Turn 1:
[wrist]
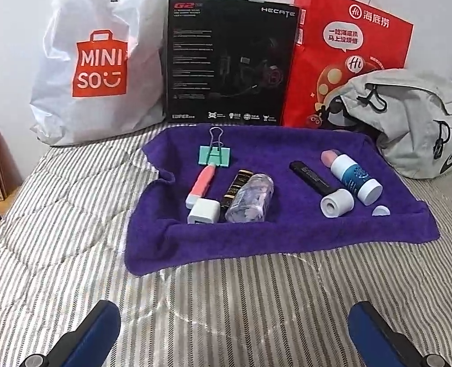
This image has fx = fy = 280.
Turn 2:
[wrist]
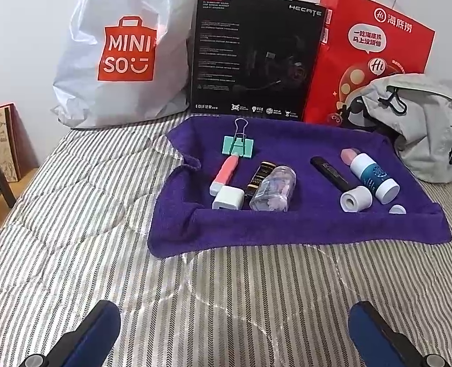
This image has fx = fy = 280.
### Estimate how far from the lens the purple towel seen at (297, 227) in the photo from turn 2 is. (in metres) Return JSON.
{"estimate_m": 0.262}

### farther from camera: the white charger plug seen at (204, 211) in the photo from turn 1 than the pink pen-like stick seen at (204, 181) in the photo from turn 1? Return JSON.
{"estimate": false}

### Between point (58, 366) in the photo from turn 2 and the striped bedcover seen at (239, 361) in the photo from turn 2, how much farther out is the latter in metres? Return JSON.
{"estimate_m": 0.120}

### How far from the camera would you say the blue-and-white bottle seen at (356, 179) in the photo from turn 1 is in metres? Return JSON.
{"estimate_m": 0.336}

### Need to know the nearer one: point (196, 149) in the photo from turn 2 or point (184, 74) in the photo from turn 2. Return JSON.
{"estimate": "point (196, 149) in the photo from turn 2"}

